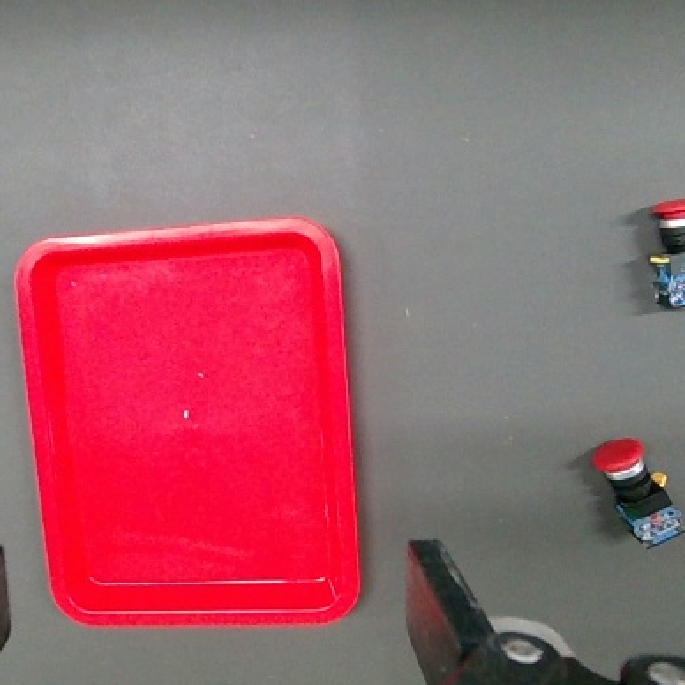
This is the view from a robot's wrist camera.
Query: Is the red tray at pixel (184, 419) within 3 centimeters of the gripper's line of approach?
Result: no
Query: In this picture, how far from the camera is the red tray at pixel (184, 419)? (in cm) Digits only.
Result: 58.4
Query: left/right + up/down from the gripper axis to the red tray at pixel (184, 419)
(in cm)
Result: left: 4.8 and down: 5.1
